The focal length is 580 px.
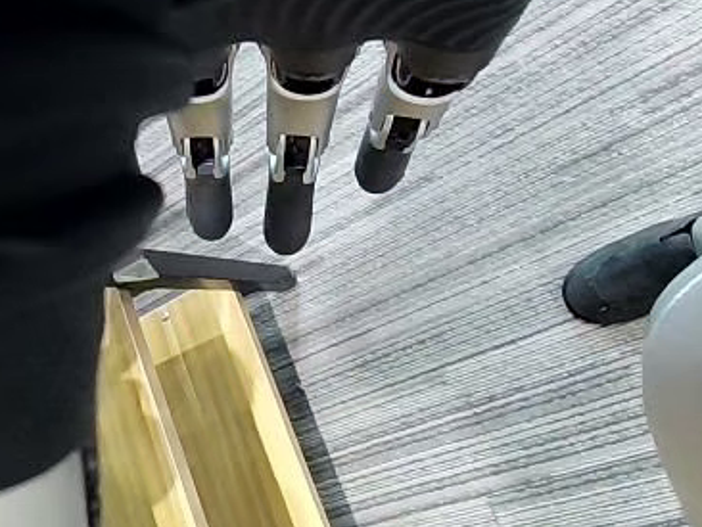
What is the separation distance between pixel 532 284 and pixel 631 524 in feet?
0.699

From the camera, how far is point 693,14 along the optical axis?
52.7 centimetres

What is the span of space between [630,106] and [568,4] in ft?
0.350

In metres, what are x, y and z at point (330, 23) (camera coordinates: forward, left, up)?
(0.087, 0.003, 0.035)

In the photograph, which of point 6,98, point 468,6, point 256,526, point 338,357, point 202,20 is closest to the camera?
point 6,98

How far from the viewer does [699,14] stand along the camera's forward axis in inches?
20.70

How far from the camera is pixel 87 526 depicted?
7.1cm

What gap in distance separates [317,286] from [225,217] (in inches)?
17.66

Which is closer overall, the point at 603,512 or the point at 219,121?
the point at 219,121

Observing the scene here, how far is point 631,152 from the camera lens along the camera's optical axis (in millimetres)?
535

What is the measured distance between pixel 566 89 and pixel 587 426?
0.969 ft

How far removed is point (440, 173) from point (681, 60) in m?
0.206

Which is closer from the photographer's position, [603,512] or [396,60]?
[396,60]

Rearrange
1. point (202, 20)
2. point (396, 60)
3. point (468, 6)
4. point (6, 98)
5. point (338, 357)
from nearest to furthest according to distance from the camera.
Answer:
point (6, 98), point (202, 20), point (468, 6), point (396, 60), point (338, 357)

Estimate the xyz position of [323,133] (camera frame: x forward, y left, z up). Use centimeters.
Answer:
(15.2, 0.8, 3.4)

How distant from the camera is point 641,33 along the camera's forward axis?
53.7 centimetres

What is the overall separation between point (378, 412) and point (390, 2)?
549mm

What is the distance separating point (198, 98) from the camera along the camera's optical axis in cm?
13.8

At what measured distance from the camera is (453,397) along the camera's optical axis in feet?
1.890

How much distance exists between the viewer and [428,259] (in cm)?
58.8

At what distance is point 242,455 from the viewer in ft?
1.723

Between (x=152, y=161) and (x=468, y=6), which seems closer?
(x=468, y=6)

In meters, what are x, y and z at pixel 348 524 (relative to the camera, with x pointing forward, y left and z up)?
(0.605, 0.005, -0.273)
